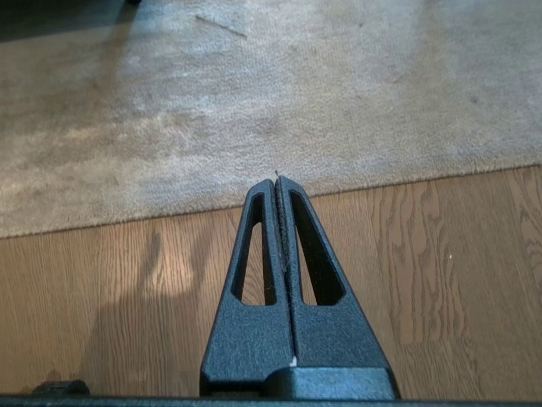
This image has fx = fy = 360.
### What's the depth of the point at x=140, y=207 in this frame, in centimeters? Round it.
65 centimeters.

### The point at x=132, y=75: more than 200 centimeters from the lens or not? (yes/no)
no

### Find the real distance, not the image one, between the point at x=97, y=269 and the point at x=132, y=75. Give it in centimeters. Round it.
They're about 38 centimeters apart.

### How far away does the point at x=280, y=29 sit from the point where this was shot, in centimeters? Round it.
I'd say 72 centimeters.

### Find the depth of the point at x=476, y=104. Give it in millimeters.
692 millimeters.

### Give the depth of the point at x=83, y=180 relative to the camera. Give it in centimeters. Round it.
66 centimeters or so.

